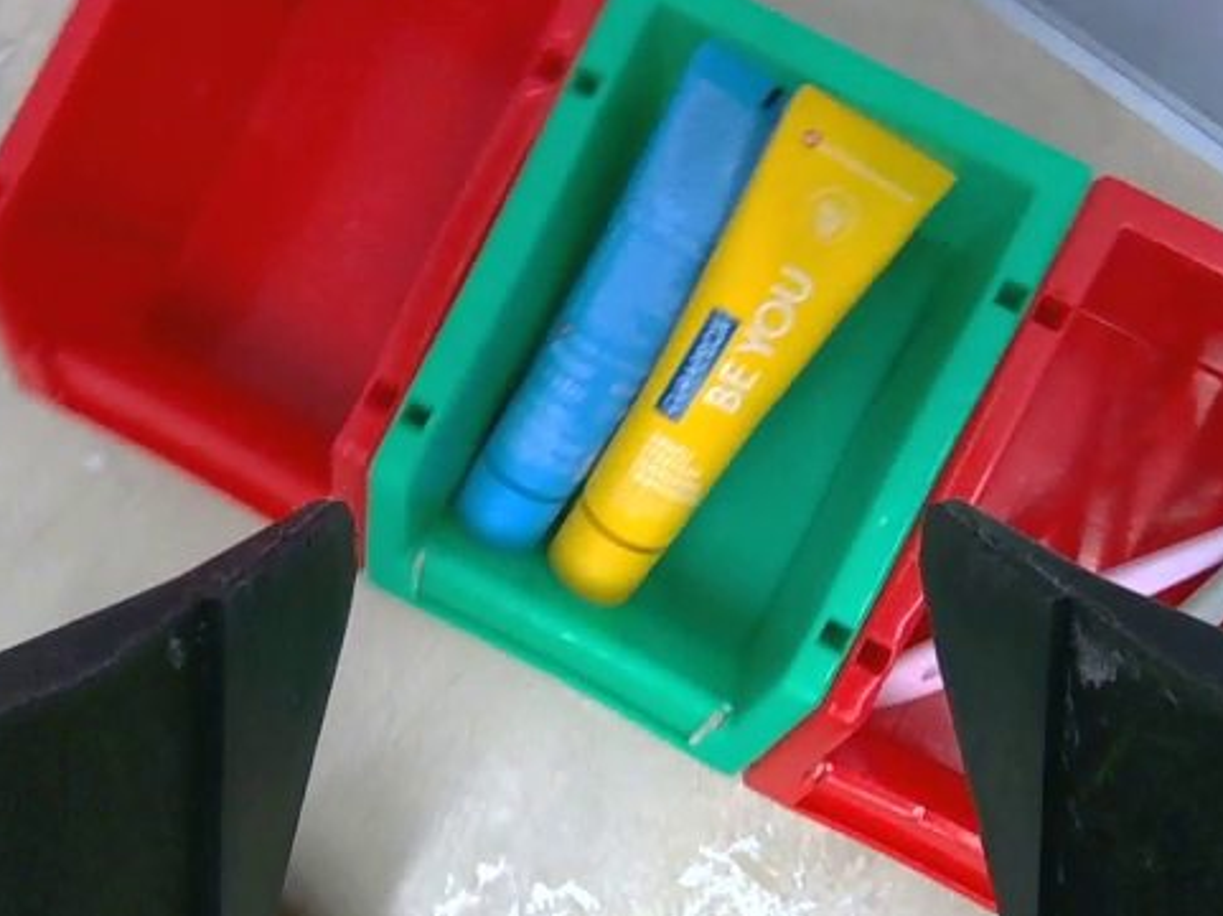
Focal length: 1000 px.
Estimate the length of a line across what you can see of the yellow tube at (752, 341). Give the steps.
True span ~ 14.8 cm
Edges: (596, 602), (880, 128)
Span in pixels = sqrt((880 - 596)**2 + (602 - 128)**2) = 553 px
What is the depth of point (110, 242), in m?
0.28
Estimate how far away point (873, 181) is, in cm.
23.9
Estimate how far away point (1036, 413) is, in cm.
30.2
